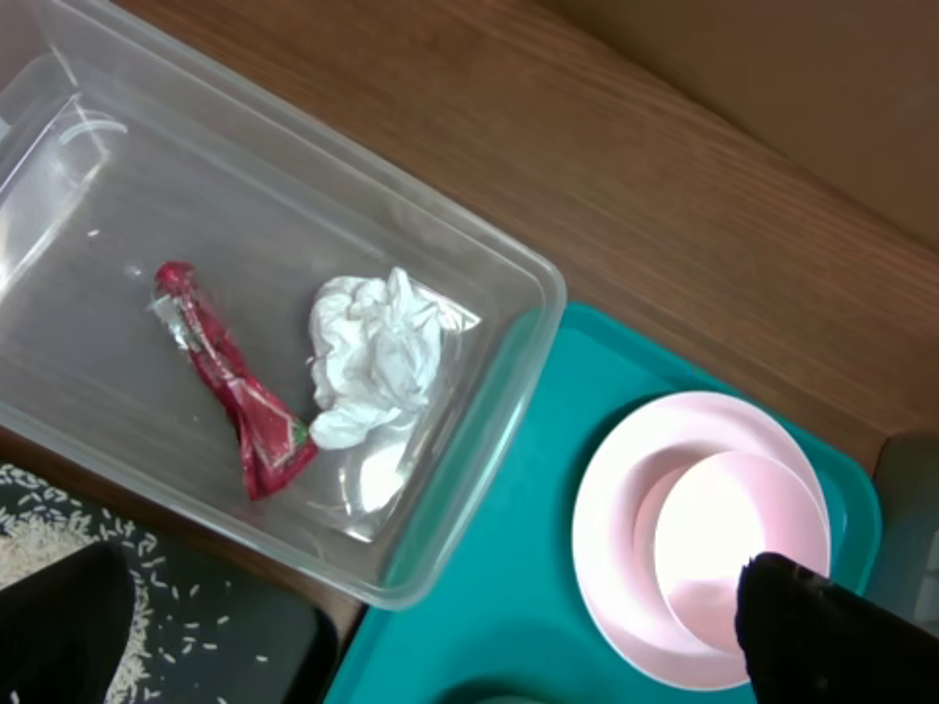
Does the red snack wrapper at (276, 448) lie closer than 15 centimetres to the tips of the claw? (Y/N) N
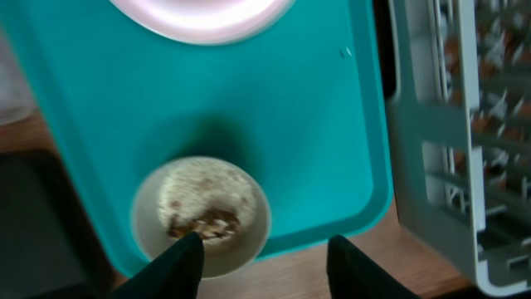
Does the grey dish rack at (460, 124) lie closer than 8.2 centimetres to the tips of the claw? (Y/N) N
